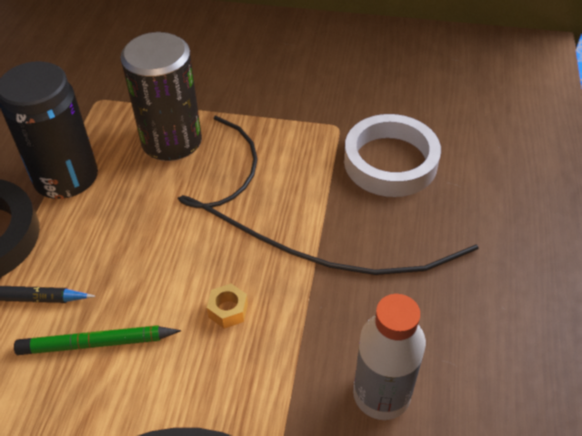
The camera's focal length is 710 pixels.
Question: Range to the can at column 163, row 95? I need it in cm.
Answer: 67.9

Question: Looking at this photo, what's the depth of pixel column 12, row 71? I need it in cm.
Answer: 64.8

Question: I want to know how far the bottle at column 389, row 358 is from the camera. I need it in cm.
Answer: 49.7

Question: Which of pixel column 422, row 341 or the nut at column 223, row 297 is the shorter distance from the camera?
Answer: pixel column 422, row 341

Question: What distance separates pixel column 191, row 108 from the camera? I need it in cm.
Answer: 71.5

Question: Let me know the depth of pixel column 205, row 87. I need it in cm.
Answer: 83.3

